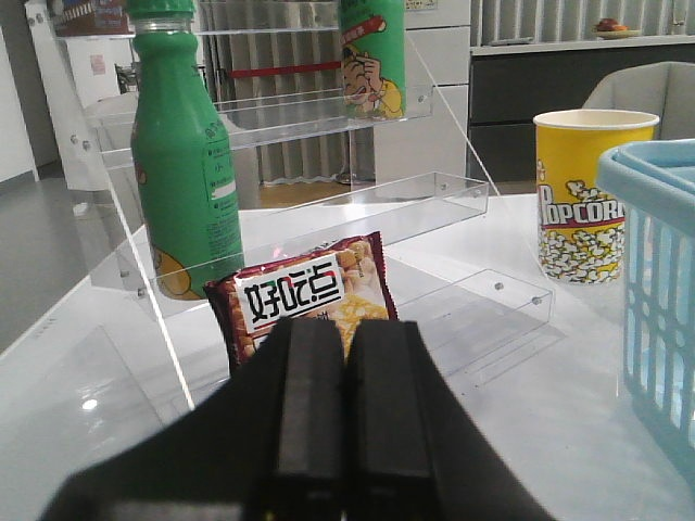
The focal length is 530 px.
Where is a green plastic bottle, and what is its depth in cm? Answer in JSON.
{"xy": [187, 163], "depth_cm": 35.1}
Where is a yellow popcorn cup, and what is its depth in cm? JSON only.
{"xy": [588, 194], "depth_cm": 54.7}
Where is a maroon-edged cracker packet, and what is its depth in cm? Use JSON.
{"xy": [310, 299], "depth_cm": 37.4}
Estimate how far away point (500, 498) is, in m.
0.066
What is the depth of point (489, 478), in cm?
7.1
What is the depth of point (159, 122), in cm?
34.6
